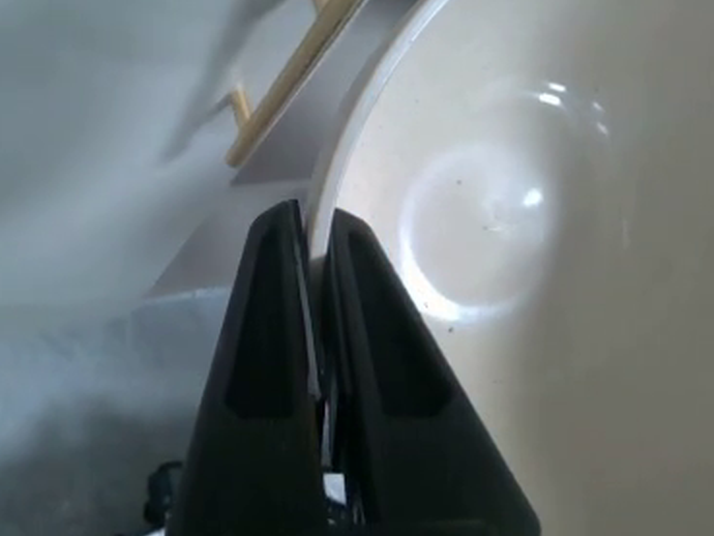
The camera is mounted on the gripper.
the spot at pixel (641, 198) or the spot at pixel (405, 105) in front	spot at pixel (405, 105)
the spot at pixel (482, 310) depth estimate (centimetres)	17.6
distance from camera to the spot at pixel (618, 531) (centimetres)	15.7
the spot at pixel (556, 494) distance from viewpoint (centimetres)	16.4
